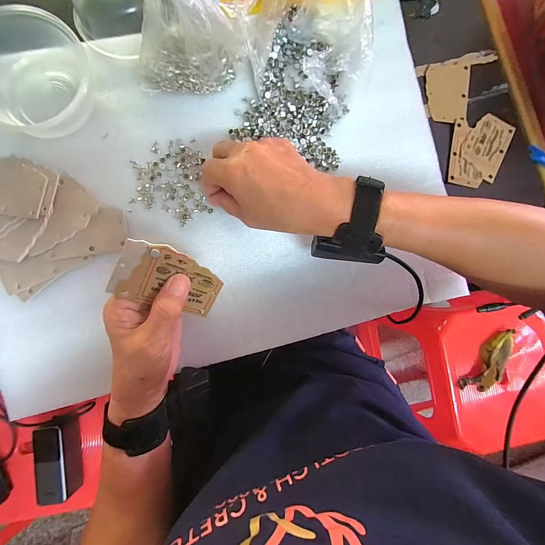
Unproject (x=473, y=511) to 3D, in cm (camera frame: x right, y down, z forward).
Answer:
(10.7, 12.7, 15.1)

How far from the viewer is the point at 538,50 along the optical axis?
1.319 feet

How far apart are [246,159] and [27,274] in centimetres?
24.7

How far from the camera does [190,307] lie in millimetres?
259

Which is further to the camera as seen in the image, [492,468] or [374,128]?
[374,128]

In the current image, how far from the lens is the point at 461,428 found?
625 millimetres

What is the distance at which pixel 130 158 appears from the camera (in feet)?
1.003

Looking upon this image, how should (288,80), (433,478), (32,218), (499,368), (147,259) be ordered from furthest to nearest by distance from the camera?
(499,368) → (288,80) → (32,218) → (147,259) → (433,478)

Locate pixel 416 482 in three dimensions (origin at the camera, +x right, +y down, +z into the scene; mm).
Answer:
(86, 126, 170)

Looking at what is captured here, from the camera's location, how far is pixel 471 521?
14.6 centimetres

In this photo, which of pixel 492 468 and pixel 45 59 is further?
pixel 45 59

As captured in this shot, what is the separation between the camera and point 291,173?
23.5 centimetres

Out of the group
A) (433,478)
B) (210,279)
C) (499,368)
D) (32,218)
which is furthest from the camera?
(499,368)

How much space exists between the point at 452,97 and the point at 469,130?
0.046 meters

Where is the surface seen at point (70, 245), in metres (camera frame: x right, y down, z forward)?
(-0.207, -0.028, 0.289)

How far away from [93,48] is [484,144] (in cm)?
46.9

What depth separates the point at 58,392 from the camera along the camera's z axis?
0.291 metres

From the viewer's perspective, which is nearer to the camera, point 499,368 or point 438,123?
point 438,123

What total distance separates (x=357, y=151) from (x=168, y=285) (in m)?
0.258

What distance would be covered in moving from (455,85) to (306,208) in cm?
30.1

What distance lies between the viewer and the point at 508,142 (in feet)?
1.177

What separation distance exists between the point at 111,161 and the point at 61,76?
102 millimetres

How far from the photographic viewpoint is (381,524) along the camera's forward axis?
6.06 inches
